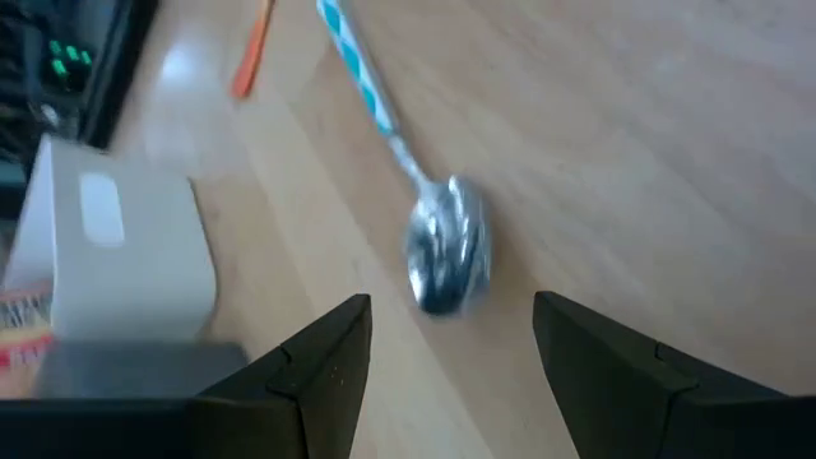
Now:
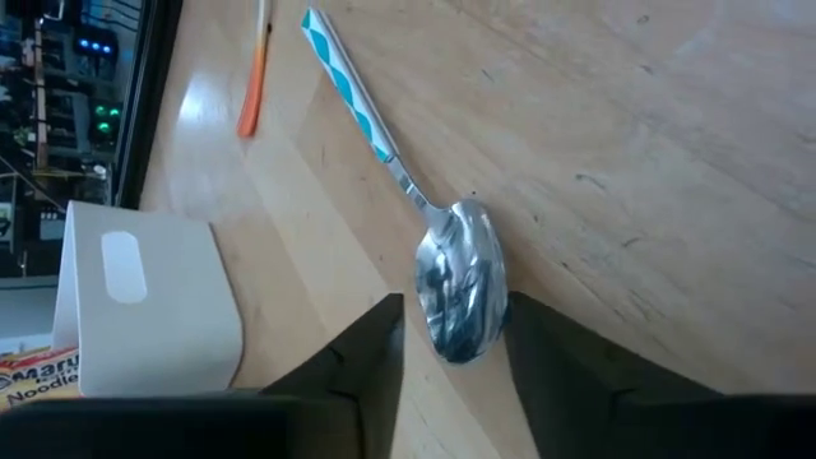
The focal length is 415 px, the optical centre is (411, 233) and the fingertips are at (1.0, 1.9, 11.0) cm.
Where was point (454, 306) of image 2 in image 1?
[443, 266]
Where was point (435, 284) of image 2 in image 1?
[424, 245]
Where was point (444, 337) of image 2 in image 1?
[431, 288]
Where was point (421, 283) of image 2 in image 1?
[413, 246]
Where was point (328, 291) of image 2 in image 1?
[310, 254]
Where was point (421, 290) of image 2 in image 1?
[413, 252]
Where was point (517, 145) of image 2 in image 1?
[508, 133]
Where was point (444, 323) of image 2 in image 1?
[431, 278]
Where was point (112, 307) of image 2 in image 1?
[89, 249]
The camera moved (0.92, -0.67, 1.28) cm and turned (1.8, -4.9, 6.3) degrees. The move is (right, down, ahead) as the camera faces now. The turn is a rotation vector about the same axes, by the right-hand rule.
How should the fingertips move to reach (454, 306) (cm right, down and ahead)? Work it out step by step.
Match in image 1: (443, 266)
Lens distortion: small
With the camera's turn undone = (443, 266) rotated by (-1.8, 4.9, -6.3) degrees = (483, 274)
Disparity in y = 274 - 306 = -32 px
Pixels from centre = 274 - 233 = 41 px
Depth = (focal length * move down - pixels from centre * move ahead) / disparity = (415 * (-0.67) - 41 * 1.28) / (-32) = (-278.05 - 52.48) / (-32) = -330.53 / (-32) = 10.3 cm
Right of the camera = (x - centre x) * depth / focal length = (454 - 411) * 10.3 / 415 = 1.1 cm
Down from the camera = (y - centre y) * depth / focal length = (306 - 233) * 10.3 / 415 = 1.8 cm
From the fingertips = (right, down, depth) - fingertips = (1.1, 1.8, 10.3) - (1.0, 1.9, 11.0) = (0.1, -0.1, -0.7) cm
Would the fingertips close on that exact spot? yes
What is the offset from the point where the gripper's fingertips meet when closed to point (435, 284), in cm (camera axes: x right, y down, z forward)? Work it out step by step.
Match in image 1: (424, 245)
Lens distortion: small
With the camera's turn undone = (424, 245) rotated by (-1.8, 4.9, -6.3) degrees = (462, 255)
Disparity in y = 255 - 284 = -29 px
Pixels from centre = 255 - 233 = 22 px
Depth = (focal length * move down - pixels from centre * move ahead) / disparity = (415 * (-0.67) - 22 * 1.28) / (-29) = (-278.05 - 28.16) / (-29) = -306.21 / (-29) = 10.6 cm
Right of the camera = (x - centre x) * depth / focal length = (435 - 411) * 10.6 / 415 = 0.6 cm
Down from the camera = (y - centre y) * depth / focal length = (284 - 233) * 10.6 / 415 = 1.3 cm
From the fingertips = (right, down, depth) - fingertips = (0.6, 1.3, 10.6) - (1.0, 1.9, 11.0) = (-0.4, -0.6, -0.4) cm
Would the fingertips close on that exact spot? yes
